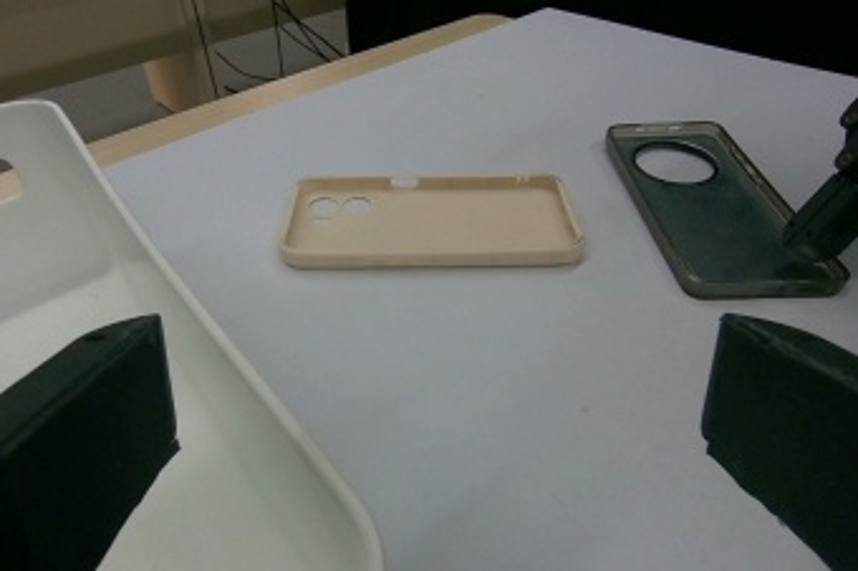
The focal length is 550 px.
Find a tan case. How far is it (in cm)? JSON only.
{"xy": [432, 218], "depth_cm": 33.4}
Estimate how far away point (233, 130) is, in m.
0.434
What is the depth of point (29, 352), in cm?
26.0
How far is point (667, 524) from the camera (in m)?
0.192
